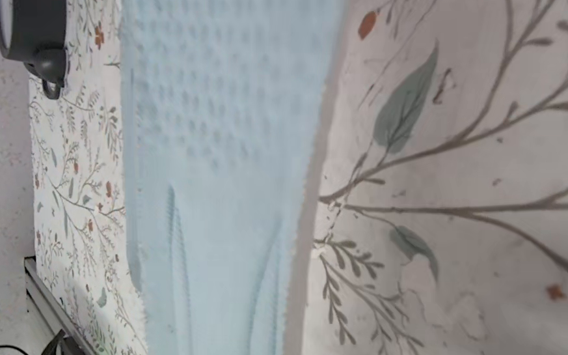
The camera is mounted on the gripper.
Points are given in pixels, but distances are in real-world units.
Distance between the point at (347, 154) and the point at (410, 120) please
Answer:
3cm
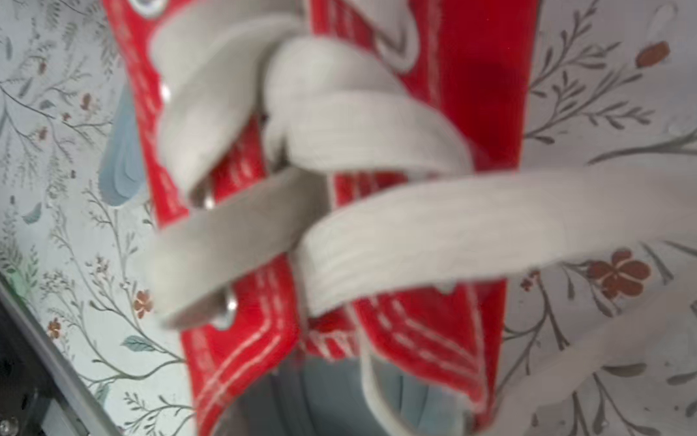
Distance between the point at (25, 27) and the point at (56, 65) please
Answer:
8cm
